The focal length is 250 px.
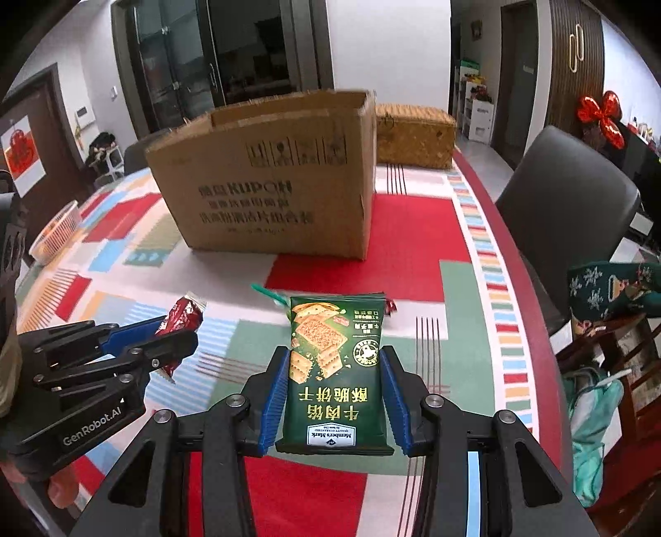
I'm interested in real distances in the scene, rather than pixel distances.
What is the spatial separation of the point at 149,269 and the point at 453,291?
38.3cm

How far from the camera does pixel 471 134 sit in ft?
8.553

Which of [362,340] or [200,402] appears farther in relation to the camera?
[200,402]

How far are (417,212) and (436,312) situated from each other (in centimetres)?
15.5

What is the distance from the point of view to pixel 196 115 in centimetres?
132.9

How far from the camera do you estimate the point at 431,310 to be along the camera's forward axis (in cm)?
21.7

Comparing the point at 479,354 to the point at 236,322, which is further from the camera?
the point at 236,322

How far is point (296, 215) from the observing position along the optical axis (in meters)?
0.230

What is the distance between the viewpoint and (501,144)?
2.412 m

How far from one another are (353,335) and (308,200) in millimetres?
140

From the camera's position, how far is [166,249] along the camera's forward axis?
1.035 ft

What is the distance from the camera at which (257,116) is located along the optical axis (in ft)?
0.918

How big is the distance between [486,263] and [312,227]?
19.3 centimetres

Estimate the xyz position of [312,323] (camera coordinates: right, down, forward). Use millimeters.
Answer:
(-11, 19, 124)

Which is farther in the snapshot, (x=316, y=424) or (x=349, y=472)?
(x=349, y=472)

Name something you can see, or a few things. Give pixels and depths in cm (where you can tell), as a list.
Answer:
- woven wicker case [415, 132]: 36.6 cm
- white mesh basket [54, 236]
- red packet [182, 318]: 13.7 cm
- dark green cracker packet [335, 364]: 11.2 cm
- green patterned cloth [612, 289]
- dark chair [566, 198]

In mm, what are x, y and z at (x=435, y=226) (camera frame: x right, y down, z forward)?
(126, -72, 293)

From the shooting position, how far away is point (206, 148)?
18.2cm
